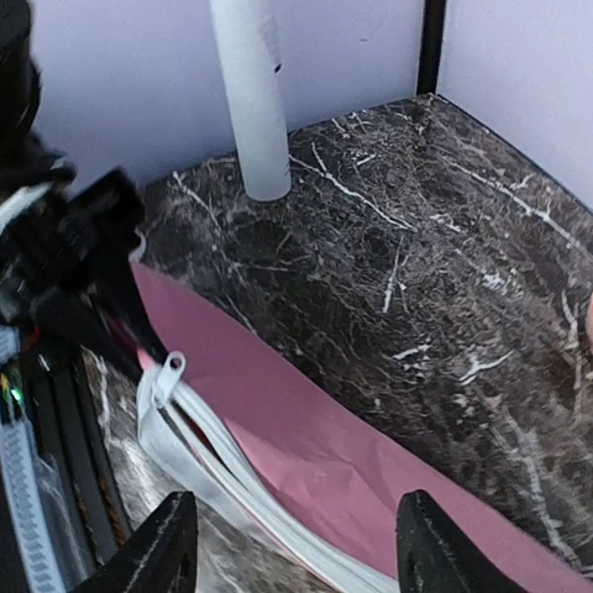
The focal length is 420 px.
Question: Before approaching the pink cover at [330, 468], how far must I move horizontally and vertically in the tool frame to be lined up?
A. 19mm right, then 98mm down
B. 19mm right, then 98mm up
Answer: A. 19mm right, then 98mm down

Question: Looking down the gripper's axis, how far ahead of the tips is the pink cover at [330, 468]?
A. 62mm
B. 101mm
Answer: B. 101mm

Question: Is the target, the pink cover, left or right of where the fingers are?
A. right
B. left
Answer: A. right

